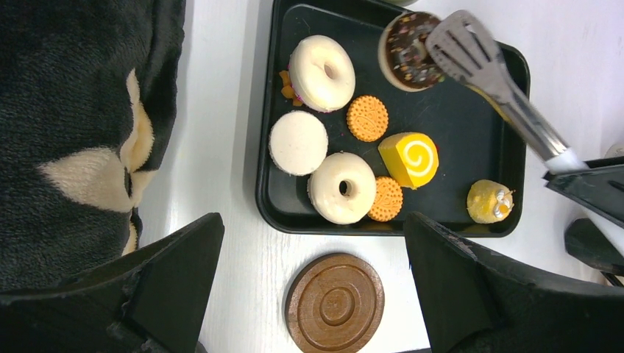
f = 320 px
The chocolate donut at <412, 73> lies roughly 19.0 cm from the fingertips.
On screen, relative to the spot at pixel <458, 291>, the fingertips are higher.
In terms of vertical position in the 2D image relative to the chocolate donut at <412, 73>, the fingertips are further down.
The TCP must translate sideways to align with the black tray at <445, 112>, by 16.1 cm to the right.
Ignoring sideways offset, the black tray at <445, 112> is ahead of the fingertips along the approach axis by 22.7 cm.
